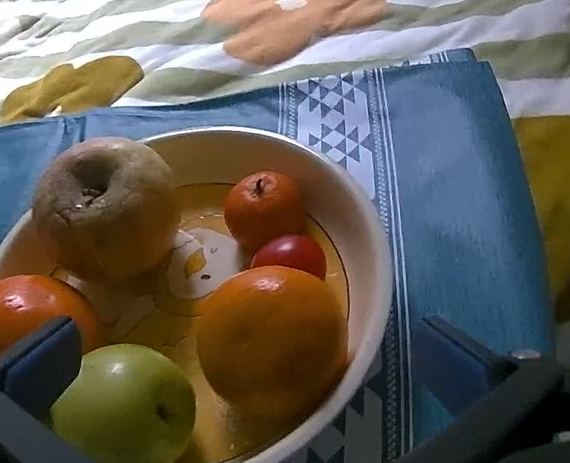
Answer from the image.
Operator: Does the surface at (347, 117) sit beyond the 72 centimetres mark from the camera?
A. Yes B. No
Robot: B
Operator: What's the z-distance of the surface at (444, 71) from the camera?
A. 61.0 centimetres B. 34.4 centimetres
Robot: B
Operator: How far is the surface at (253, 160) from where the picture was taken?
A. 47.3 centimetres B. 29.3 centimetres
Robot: B
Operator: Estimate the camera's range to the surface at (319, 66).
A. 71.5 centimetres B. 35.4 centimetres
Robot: A
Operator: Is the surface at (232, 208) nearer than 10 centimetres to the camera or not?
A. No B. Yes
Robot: A
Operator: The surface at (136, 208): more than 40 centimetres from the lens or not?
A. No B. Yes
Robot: A
